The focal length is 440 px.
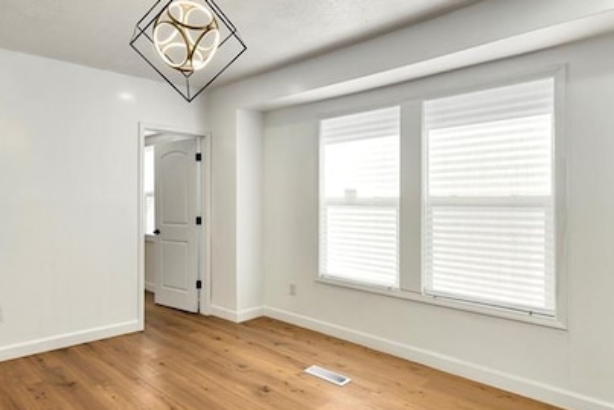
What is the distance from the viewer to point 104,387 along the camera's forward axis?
2806 millimetres

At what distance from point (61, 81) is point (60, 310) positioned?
201 centimetres

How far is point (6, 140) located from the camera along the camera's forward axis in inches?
126

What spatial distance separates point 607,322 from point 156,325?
366 cm

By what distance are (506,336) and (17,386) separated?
340 centimetres

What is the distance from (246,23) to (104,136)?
1.78 metres

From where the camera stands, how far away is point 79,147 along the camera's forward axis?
3664 mm

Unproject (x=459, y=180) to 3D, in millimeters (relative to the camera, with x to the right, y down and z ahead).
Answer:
(1092, -175, 3478)

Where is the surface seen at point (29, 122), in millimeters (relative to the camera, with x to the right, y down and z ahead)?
(-2319, -691, 3343)

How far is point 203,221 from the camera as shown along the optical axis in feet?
15.7

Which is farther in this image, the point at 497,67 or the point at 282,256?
the point at 282,256

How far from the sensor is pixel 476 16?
9.70 feet

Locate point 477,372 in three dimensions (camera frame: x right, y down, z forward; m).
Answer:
(1.18, 1.20, 3.33)

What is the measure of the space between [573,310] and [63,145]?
3963 mm

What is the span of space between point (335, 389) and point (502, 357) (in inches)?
45.9

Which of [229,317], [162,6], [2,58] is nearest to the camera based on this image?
[162,6]

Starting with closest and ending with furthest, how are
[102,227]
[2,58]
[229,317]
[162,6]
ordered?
[162,6]
[2,58]
[102,227]
[229,317]

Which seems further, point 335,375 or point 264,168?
point 264,168

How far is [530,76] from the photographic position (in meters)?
3.14

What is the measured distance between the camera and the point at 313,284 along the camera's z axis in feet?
14.4

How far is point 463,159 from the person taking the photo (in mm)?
3457

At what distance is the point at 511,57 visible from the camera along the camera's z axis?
322 cm

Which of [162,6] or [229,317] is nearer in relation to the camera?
[162,6]
